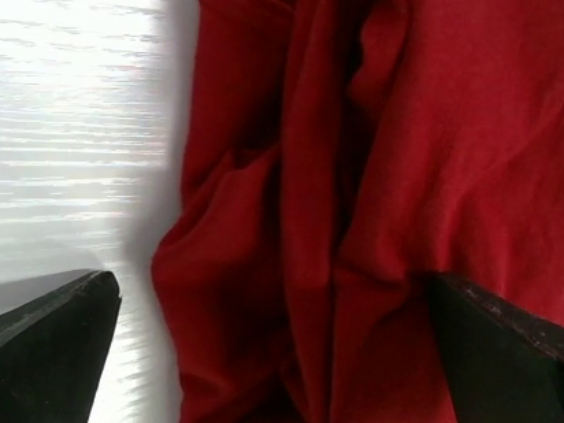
Which has the lower depth value, point (74, 277) or point (375, 148)?
Answer: Point (375, 148) sits closer.
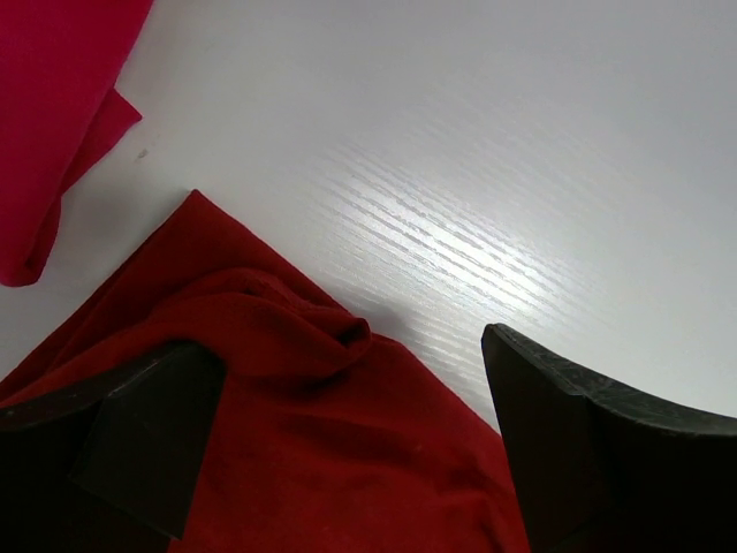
Which has the lower depth value, point (714, 157) or point (577, 449)?
Answer: Point (577, 449) sits closer.
